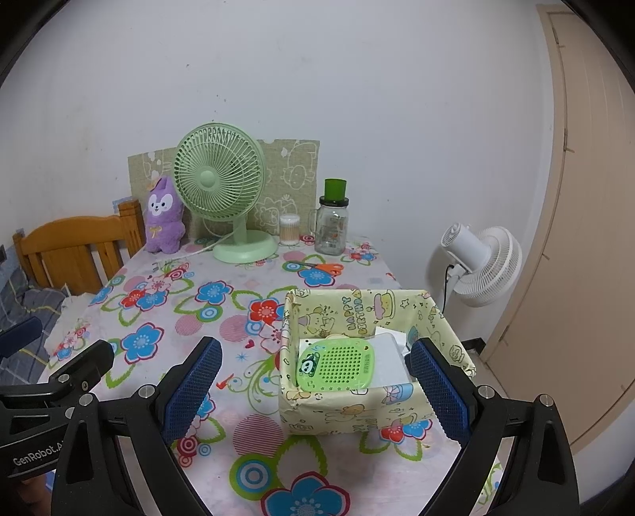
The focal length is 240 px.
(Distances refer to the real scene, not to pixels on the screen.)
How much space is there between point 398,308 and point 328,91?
58.9 cm

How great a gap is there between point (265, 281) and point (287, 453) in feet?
1.145

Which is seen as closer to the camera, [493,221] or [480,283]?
[480,283]

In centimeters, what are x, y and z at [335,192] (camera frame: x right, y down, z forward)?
(4.6, -18.7, 55.0)

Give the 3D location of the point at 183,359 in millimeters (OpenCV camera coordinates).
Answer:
(-198, 130, 310)

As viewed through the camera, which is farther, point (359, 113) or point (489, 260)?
point (489, 260)

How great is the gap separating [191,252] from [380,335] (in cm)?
54.5

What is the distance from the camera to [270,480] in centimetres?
18.0

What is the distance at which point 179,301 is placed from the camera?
1.393 feet

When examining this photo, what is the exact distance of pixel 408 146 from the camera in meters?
0.633

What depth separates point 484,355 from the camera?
114.7 cm

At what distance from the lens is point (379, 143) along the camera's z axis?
62.4 cm

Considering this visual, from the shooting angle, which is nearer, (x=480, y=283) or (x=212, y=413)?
(x=212, y=413)

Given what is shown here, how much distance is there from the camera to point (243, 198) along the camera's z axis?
46.6cm

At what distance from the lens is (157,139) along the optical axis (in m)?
0.528

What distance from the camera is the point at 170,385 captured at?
67mm

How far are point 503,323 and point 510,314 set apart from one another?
76mm

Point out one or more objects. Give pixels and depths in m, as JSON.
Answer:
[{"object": "white wall", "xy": [357, 118], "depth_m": 0.583}]
